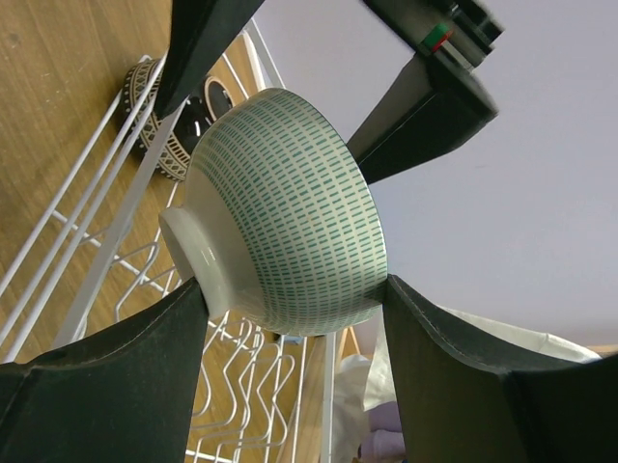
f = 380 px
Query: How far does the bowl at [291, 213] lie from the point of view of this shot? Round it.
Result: ~5 inches.
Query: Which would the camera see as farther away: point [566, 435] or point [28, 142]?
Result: Point [28, 142].
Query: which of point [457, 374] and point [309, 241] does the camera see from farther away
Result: Point [309, 241].
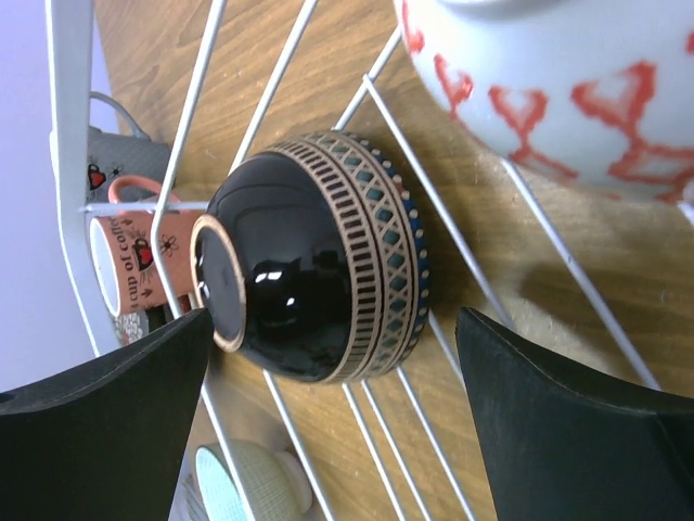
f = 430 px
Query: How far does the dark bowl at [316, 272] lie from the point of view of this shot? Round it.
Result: ~6 inches.
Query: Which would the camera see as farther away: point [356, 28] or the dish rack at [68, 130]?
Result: Point [356, 28].
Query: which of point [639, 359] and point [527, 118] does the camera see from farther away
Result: Point [639, 359].
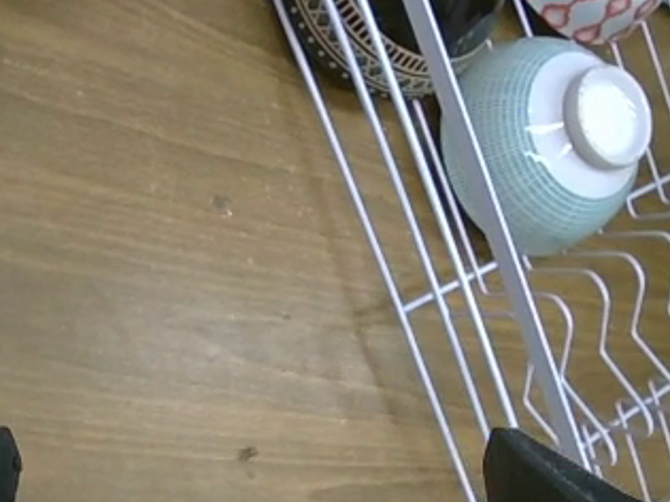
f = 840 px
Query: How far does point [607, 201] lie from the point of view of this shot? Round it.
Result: ~16 inches.
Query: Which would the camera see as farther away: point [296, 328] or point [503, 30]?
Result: Point [503, 30].
